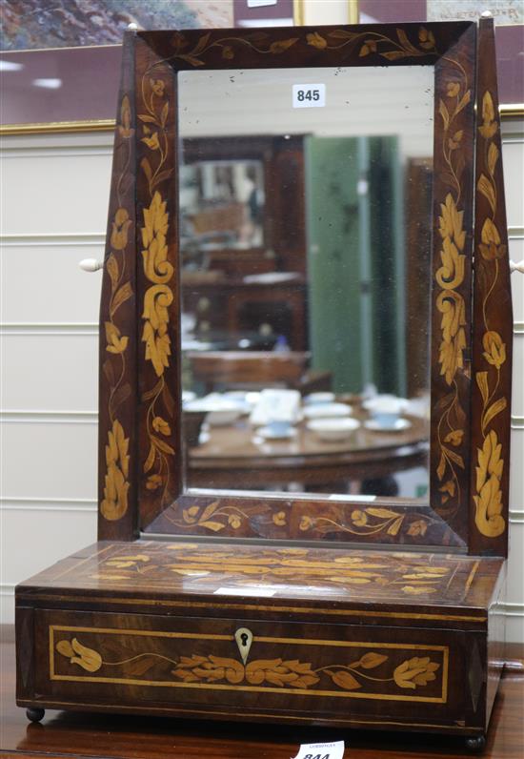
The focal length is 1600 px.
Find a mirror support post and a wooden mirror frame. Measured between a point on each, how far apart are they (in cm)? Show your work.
Mirror support post: pixel (492, 323), depth: about 144.7 cm
Wooden mirror frame: pixel (453, 298), depth: about 145.8 cm
Offset in the image plane: about 4.0 cm
Depth offset = 145.8 - 144.7 = 1.1 cm
Total distance = sqrt(offset in the image plane^2 + depth offset^2) = sqrt(4.0^2 + 1.1^2) = 4.1 cm
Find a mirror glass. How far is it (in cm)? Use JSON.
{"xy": [308, 279], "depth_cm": 150.3}
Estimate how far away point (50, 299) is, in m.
1.650
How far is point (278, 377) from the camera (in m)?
1.512
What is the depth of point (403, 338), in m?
1.483
